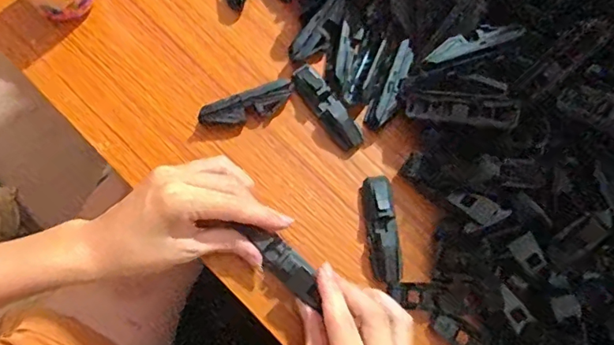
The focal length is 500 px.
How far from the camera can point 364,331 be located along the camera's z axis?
0.299 meters

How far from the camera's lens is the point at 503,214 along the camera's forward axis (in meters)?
0.328

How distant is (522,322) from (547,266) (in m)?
0.040

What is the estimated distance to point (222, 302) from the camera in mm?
596

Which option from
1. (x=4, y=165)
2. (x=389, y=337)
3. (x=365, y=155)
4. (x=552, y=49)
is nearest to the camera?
(x=389, y=337)

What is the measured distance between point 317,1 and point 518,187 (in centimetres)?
19.6

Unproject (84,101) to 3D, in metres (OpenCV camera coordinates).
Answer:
(-0.173, -0.055, 0.388)

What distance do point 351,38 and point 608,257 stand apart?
22.9cm

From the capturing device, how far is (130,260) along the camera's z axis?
31.7 centimetres

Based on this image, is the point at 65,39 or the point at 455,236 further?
the point at 65,39

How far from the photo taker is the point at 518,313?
1.071ft

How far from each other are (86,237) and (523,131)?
0.958ft

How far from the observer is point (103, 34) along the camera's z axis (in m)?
0.403

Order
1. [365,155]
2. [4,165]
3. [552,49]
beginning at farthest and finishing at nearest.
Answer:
[4,165]
[365,155]
[552,49]

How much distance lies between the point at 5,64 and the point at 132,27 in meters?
0.833

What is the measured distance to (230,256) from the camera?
356mm

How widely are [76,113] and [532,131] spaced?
33.1cm

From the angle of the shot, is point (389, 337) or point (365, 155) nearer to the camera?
point (389, 337)

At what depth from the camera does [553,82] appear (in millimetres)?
327

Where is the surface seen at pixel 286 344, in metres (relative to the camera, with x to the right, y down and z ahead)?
(-0.014, 0.116, 0.338)

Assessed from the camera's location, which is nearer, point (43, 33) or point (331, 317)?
point (331, 317)

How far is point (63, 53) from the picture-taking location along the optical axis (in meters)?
0.396

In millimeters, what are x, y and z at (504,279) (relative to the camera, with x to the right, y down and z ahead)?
(130, 71, 330)
